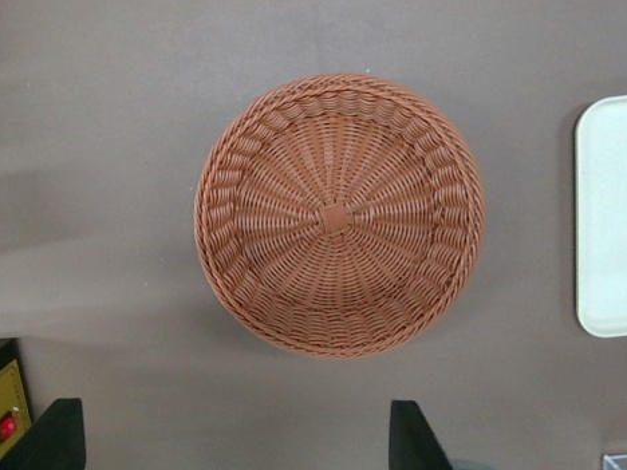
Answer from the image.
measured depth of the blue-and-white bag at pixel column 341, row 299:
no blue-and-white bag in view
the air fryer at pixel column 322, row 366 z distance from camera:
no air fryer in view
camera depth of the point at column 357, row 347:
56.0 cm
the basket at pixel column 338, row 214 depth value:
57.0 cm
